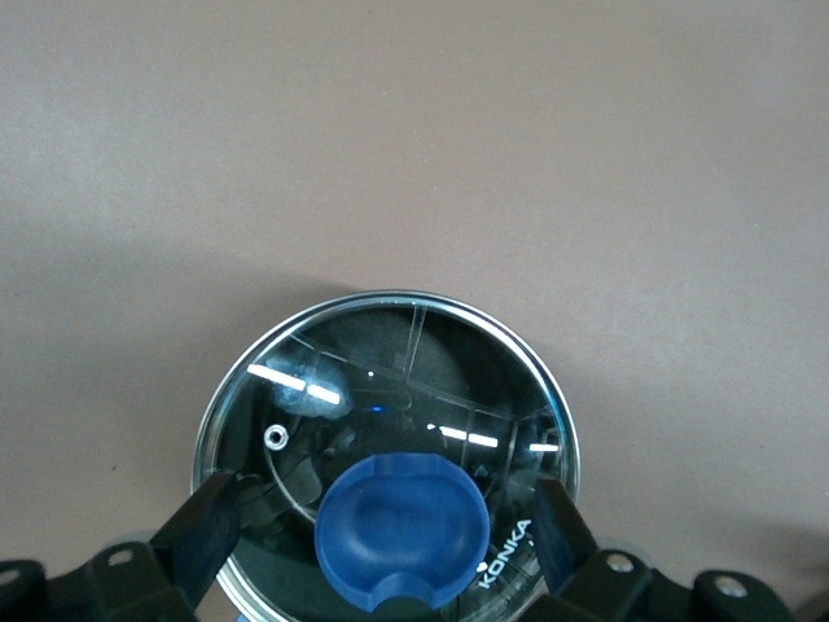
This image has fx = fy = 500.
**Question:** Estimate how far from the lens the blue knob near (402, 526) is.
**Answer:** Approximately 7.1 inches.

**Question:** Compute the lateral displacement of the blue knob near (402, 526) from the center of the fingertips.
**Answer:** My estimate is 0.2 inches right.

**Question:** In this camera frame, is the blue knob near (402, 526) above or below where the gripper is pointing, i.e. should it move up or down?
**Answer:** Head down to aim at the blue knob near (402, 526).

